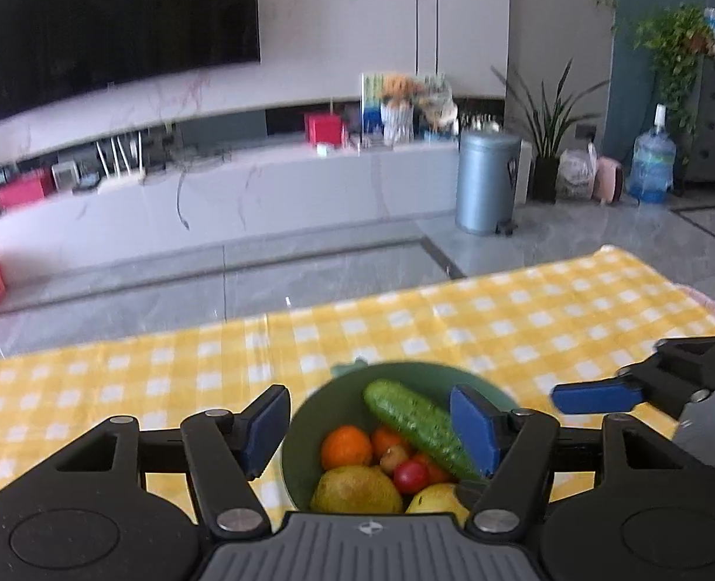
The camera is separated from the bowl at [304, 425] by 338 millimeters.
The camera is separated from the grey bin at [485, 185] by 1629 millimeters.
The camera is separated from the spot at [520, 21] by 1761 millimeters.
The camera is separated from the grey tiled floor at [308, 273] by 1498 millimeters.
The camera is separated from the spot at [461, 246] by 1645 millimeters.
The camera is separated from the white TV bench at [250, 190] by 1624 millimeters.
